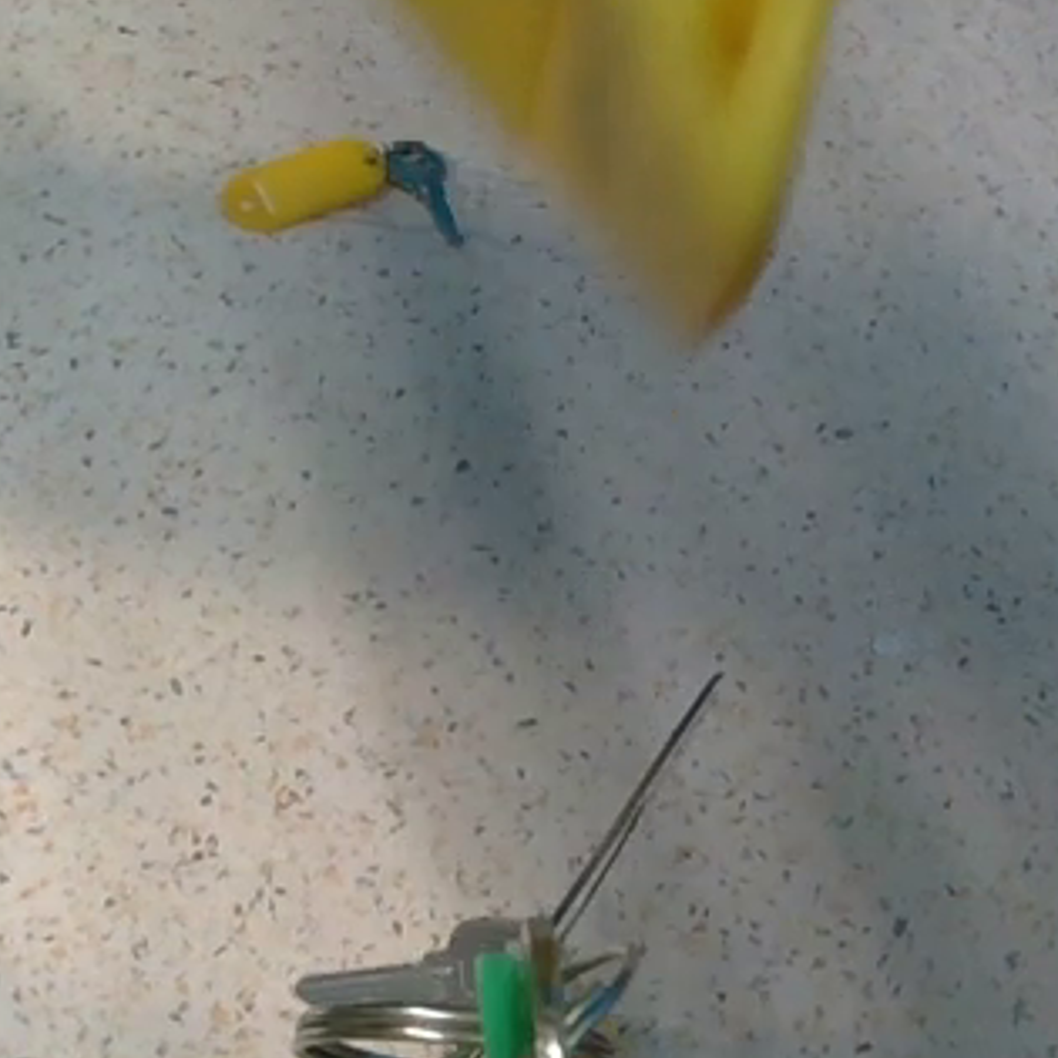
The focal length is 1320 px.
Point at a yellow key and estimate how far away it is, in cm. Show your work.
Pixel: (327, 179)
Opposite edges: (223, 213), (385, 159)
Size in the image = √((385 - 223)² + (213 - 159)²) = 171 px
Actual size ≈ 4.9 cm
Depth = focal length × actual size / size in the image = 1320 × 4.9 / 171 = 37.8 cm
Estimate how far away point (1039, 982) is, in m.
0.30
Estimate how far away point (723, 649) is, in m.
0.33
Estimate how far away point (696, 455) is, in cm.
35.0
